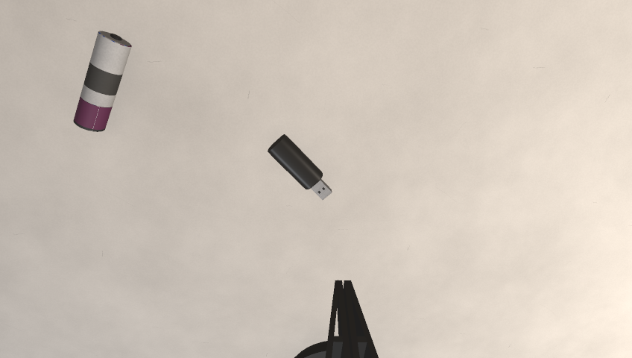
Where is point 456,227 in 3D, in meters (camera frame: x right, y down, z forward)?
(0.100, 0.034, 0.213)

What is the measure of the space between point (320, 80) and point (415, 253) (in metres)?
0.141

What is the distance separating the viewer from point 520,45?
0.167 metres

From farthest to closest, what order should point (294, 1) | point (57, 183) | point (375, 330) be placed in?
point (375, 330) → point (57, 183) → point (294, 1)

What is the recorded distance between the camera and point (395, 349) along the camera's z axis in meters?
0.261

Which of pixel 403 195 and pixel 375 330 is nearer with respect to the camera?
pixel 403 195

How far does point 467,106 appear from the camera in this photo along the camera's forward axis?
7.05 inches

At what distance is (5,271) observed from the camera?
0.209 metres

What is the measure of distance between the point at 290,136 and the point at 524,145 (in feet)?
0.486

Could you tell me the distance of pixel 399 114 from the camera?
7.05 inches

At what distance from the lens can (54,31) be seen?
0.153 metres

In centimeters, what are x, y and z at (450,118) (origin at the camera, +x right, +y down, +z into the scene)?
(8.1, -3.7, 18.2)

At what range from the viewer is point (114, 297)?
0.223 meters

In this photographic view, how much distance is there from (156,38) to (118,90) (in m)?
0.037

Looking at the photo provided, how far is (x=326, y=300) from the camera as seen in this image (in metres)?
0.235

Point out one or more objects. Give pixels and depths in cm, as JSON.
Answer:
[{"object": "plug", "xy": [299, 165], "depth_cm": 17.6}, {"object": "battery", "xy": [101, 81], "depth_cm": 15.1}]

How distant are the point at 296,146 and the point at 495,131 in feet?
0.405

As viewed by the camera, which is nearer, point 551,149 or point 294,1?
point 294,1
